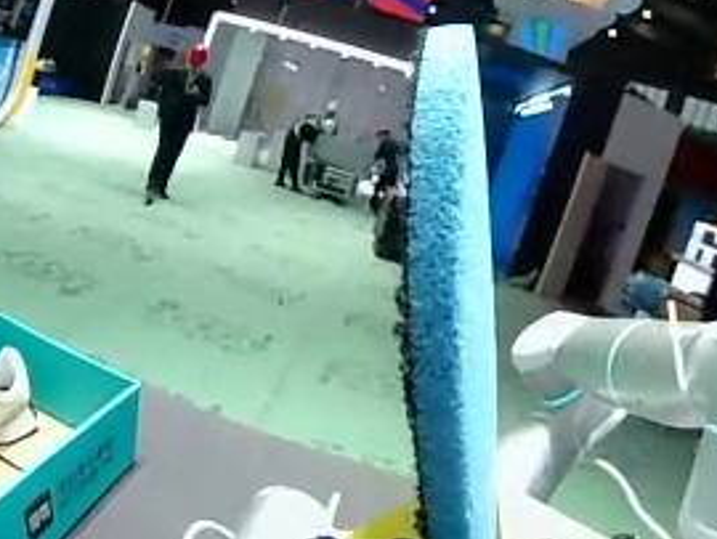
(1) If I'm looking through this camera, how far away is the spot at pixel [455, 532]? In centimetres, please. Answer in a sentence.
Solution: The spot at pixel [455, 532] sits 7.1 centimetres from the camera.
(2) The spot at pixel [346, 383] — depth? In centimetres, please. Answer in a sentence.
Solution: Seen from the camera, the spot at pixel [346, 383] lies at a depth of 308.1 centimetres.
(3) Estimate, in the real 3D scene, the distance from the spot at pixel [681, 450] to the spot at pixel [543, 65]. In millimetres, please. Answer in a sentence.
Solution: The spot at pixel [543, 65] lies at a distance from the spot at pixel [681, 450] of about 4645 millimetres.
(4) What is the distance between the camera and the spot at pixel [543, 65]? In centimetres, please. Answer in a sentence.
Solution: Measured from the camera, the spot at pixel [543, 65] is 599.7 centimetres away.
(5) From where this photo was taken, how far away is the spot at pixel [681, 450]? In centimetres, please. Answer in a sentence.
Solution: Relative to the camera, the spot at pixel [681, 450] sits at a depth of 307.0 centimetres.
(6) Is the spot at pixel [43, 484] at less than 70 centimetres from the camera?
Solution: yes
